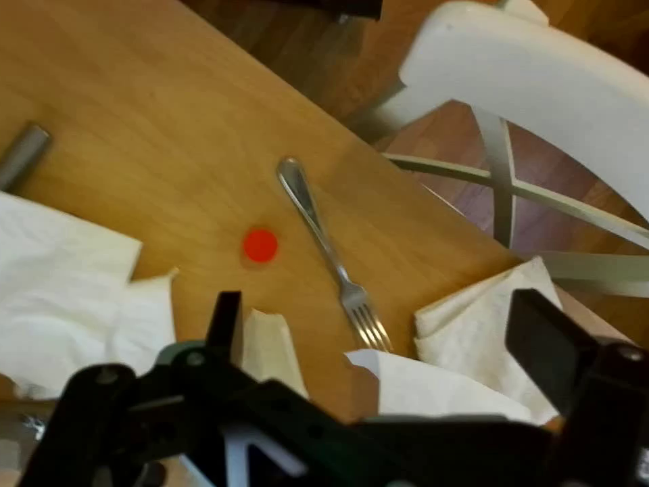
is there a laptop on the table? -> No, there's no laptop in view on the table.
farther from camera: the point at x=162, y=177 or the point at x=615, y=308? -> the point at x=615, y=308
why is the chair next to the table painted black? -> The chair isn't black, it's white or off-white.
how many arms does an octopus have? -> An octopus has eight arms.
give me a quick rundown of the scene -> A wooden table seen from above holds a metal utensil, a small red round object and several crumpled white or cream napkins or cloths. A pale chair stands beside it on a wood floor. Black gripper parts cover the bottom of the view.
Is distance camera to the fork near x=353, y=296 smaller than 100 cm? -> yes
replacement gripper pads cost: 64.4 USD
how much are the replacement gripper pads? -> The replacement gripper pads cost 64.4 USD.
